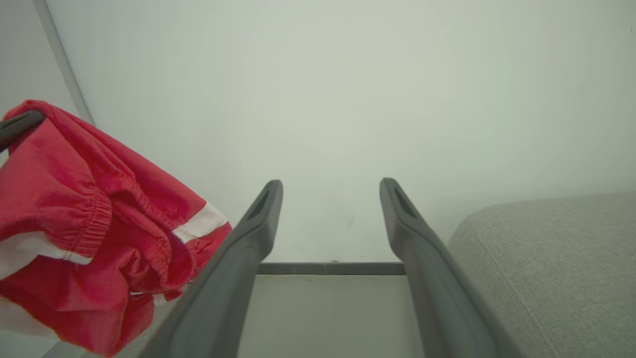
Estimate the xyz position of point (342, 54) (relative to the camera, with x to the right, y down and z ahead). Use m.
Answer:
(0.056, -0.272, 0.539)

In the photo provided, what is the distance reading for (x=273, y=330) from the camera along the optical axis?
0.661 m

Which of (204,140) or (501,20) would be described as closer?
(501,20)

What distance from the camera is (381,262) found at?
770mm

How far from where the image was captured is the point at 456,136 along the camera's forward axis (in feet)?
1.849

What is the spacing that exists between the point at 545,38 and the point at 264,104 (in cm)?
60.5

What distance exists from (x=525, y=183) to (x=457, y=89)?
29.2cm

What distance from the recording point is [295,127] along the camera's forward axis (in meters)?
0.631

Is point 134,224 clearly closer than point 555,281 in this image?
Yes

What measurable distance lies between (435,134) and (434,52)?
17.6 centimetres

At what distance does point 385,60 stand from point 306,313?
0.681m

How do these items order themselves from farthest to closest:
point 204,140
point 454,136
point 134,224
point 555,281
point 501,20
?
point 204,140 > point 454,136 > point 501,20 > point 555,281 > point 134,224

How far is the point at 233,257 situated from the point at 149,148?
84.1cm

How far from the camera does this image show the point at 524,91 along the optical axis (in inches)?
19.48

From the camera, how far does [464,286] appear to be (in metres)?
0.063

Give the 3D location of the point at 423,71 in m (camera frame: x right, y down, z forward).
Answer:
(0.228, -0.227, 0.520)

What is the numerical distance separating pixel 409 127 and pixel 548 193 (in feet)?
1.238

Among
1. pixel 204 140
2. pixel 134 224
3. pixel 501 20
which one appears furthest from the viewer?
pixel 204 140

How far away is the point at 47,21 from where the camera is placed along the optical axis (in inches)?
24.41

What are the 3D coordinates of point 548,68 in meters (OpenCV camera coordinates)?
(0.463, -0.220, 0.467)

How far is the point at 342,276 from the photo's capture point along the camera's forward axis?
79.7 centimetres

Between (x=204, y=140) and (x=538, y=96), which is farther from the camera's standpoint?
(x=204, y=140)

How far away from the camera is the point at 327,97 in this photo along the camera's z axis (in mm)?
584
